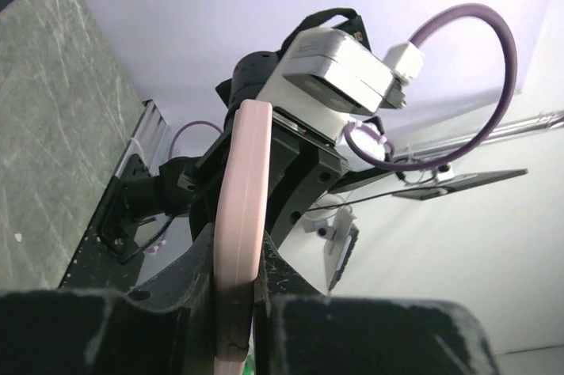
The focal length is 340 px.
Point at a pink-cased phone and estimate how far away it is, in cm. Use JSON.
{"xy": [243, 195], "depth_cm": 9.6}
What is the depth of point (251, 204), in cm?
9.6
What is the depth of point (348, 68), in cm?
15.5
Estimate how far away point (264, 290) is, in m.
0.079
